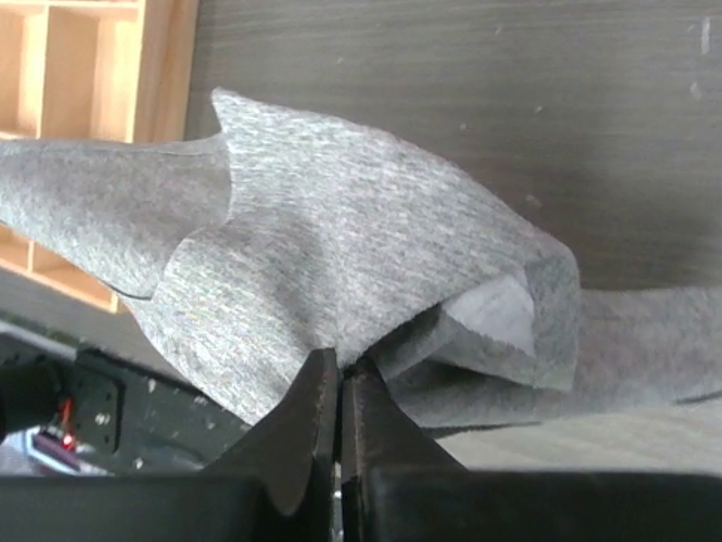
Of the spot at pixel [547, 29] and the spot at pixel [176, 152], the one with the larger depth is the spot at pixel [547, 29].
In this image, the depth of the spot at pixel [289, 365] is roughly 15.1 cm.
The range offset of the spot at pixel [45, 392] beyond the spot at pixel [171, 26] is 11.3 cm.
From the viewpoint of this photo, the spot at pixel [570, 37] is 34.7 cm away.
